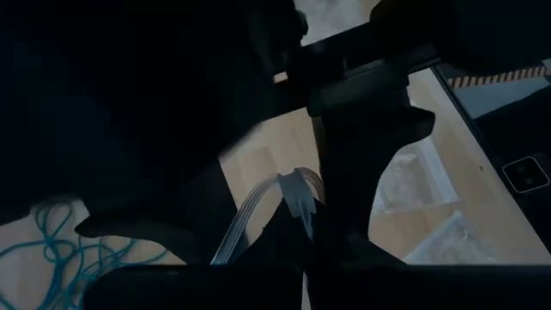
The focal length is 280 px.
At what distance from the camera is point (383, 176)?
35.8 cm

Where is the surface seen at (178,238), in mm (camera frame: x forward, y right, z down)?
(100, -36, 29)

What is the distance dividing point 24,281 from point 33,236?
0.121ft

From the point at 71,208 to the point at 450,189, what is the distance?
1.455 feet

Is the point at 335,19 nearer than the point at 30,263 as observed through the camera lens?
No

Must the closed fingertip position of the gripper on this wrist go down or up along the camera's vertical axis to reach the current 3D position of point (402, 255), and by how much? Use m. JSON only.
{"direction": "down", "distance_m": 0.093}

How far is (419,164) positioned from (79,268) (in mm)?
403

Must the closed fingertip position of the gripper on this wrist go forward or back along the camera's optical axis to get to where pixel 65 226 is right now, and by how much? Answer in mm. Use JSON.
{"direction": "forward", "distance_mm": 146}

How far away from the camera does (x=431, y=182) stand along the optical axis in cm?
37.1

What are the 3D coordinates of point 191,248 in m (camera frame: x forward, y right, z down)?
(0.105, -0.032, 0.034)

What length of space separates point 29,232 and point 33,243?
1.1 cm

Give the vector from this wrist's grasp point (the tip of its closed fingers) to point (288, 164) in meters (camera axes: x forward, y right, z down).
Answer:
(0.226, 0.004, -0.011)

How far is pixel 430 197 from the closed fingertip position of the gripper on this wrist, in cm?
31.6

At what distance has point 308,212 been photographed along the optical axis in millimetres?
89

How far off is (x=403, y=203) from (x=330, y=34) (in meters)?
0.29

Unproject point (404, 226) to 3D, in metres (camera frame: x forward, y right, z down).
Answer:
(0.334, 0.153, 0.082)

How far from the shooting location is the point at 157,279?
0.115 feet

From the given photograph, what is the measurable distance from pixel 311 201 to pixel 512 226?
41.7 cm

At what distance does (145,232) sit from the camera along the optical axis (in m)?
0.09

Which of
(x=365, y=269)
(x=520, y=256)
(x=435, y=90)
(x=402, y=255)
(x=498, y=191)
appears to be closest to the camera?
(x=365, y=269)

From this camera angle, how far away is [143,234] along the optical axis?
91mm

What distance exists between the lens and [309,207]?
0.301 feet

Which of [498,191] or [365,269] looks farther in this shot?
[498,191]

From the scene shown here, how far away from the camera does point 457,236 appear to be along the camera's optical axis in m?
0.34

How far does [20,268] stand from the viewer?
23.6 cm

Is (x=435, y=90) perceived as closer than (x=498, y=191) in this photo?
No

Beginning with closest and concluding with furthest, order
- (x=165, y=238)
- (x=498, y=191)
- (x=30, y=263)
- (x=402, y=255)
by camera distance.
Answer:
(x=165, y=238) < (x=30, y=263) < (x=402, y=255) < (x=498, y=191)
